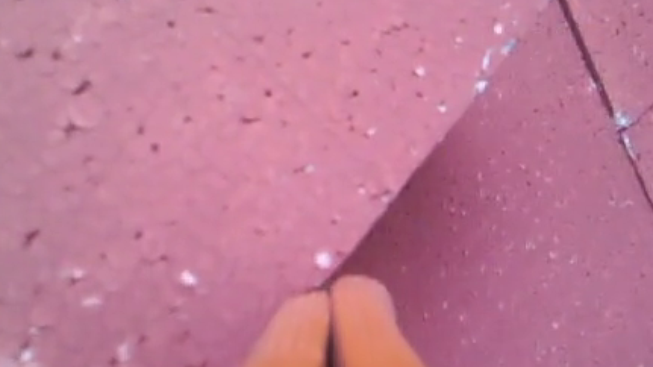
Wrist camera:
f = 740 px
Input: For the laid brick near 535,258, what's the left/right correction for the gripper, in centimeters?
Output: 6.7 right
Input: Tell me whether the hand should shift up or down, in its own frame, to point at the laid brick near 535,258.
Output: down
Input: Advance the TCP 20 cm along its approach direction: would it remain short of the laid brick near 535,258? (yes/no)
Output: No.
